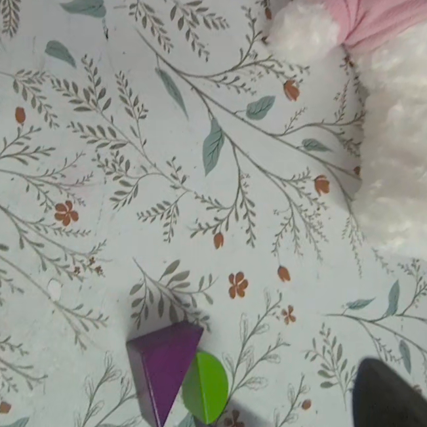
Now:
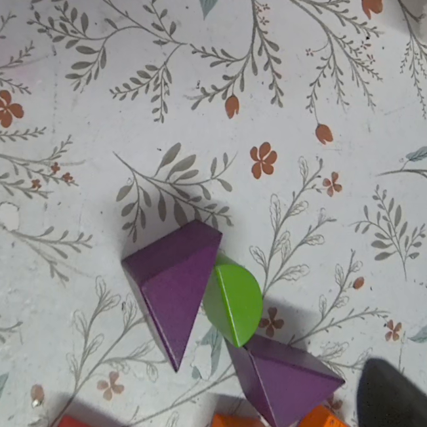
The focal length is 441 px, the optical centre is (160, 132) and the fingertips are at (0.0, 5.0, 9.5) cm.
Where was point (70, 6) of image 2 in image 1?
[120, 154]
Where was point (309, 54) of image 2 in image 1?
[276, 213]
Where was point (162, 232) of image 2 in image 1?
[159, 325]
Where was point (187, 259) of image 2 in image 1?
[176, 343]
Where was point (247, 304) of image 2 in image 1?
[217, 393]
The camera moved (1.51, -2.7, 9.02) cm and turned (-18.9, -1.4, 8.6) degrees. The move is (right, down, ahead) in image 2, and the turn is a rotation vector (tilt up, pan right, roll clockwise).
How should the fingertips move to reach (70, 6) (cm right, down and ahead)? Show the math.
Match in image 1: (120, 154)
Lens distortion: small
Corrected for the turn = (120, 154) rotated by (18.9, 1.4, -8.6) degrees = (122, 11)
Parallax in x = 122 - 70 = 52 px
Pixels from centre = 122 - 160 = -38 px
Depth = (focal length × move right - pixels from centre × move ahead) / parallax = (441 × 1.51 - (-38) × 9.02) / 52 = (665.91 - (-342.76)) / 52 = 1008.67 / 52 = 19.4 cm
Right of the camera ≈ -3.9 cm
Down from the camera ≈ -5.2 cm
Offset = (right, down, depth) - fingertips = (-3.9, -5.2, 19.4) - (0.0, 5.0, 9.5) = (-3.9, -10.2, 9.9) cm
Between the fingers? no
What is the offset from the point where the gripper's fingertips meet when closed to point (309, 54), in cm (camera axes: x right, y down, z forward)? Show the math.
Match in image 1: (276, 213)
Lens distortion: small
Corrected for the turn = (276, 213) rotated by (18.9, 1.4, -8.6) degrees = (288, 47)
Parallax in x = 288 - 309 = -21 px
Pixels from centre = 288 - 160 = 128 px
Depth = (focal length × move right - pixels from centre × move ahead) / parallax = (441 × 1.51 - 128 × 9.02) / (-21) = (665.91 - 1154.56) / (-21) = -488.65 / (-21) = 23.3 cm
Right of the camera ≈ 7.9 cm
Down from the camera ≈ -3.8 cm
Offset = (right, down, depth) - fingertips = (7.9, -3.8, 23.3) - (0.0, 5.0, 9.5) = (7.9, -8.8, 13.8) cm
Between the fingers? no
